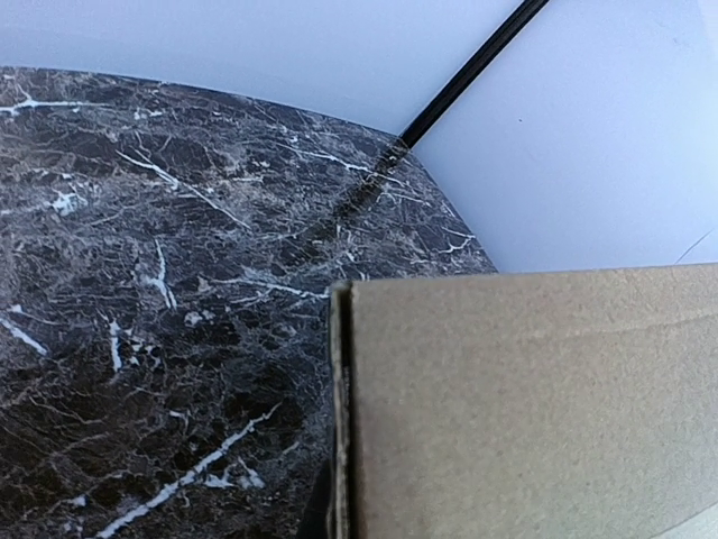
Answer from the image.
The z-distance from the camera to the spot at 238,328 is 0.32 metres.
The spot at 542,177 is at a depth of 0.72 metres.
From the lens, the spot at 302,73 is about 0.61 metres away.
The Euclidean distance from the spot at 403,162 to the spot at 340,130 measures 0.16 metres.
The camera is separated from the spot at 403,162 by 0.77 metres.
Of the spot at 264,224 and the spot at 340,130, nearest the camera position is the spot at 264,224.
